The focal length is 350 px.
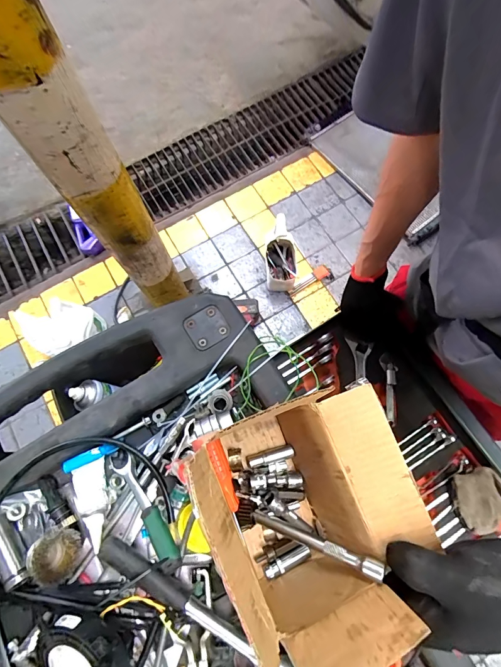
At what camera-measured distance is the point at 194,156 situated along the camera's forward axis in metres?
1.880

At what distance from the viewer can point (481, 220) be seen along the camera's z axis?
33.1cm

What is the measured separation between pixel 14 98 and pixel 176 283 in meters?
0.743

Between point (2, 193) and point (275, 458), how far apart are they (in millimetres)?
2179

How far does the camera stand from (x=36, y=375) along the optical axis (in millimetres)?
441

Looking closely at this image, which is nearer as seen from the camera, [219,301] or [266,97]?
[219,301]

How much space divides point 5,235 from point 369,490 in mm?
2088

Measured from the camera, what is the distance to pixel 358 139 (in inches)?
66.86

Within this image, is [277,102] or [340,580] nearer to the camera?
[340,580]

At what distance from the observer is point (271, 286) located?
1452 millimetres

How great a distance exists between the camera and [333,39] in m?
1.903

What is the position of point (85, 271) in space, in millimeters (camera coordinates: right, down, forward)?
(-751, -280, 1623)

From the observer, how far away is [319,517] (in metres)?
0.370

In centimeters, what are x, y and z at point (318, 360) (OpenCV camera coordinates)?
(13.5, 5.3, 68.8)

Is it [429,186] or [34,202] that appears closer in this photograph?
[429,186]

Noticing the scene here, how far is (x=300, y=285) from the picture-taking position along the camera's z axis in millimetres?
1511

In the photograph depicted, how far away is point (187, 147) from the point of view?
1.878 meters

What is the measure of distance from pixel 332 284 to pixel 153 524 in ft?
4.313

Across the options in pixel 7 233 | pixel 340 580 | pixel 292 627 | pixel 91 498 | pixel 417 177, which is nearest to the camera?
pixel 292 627

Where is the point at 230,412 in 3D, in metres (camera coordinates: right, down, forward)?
(-0.024, 0.097, 0.422)

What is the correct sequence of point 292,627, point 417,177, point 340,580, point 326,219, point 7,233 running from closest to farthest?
point 292,627, point 340,580, point 417,177, point 326,219, point 7,233

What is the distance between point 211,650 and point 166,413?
0.844 feet

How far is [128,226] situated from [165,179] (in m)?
1.130
